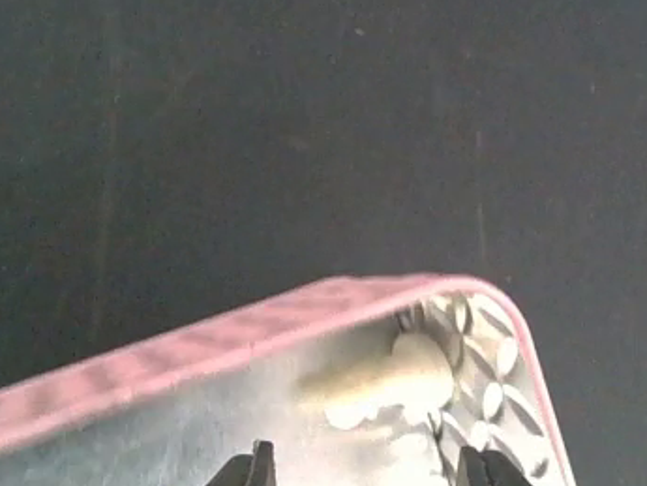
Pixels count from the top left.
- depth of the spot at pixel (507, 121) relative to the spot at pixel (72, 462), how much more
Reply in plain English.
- Around 4.2cm deeper.
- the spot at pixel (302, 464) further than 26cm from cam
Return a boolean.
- False
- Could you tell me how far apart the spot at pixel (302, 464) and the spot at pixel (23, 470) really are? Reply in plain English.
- About 5.2cm apart.
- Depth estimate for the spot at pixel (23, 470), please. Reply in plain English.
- It's roughly 13.0cm from the lens.
